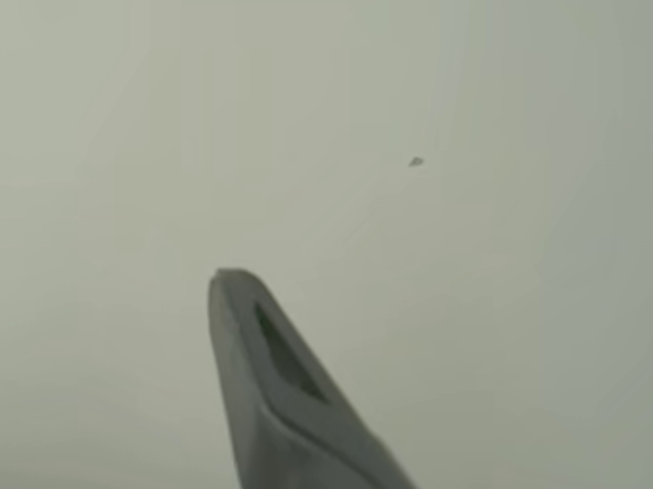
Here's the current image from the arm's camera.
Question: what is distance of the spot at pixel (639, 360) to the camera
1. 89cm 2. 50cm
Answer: 2

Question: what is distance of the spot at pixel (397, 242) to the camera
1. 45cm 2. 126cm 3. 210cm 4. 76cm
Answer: 1

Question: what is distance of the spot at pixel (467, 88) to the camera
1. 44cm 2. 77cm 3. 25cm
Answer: 1

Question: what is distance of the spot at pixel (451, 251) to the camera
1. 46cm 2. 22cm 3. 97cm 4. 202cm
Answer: 1

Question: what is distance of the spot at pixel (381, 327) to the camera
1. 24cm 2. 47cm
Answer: 2

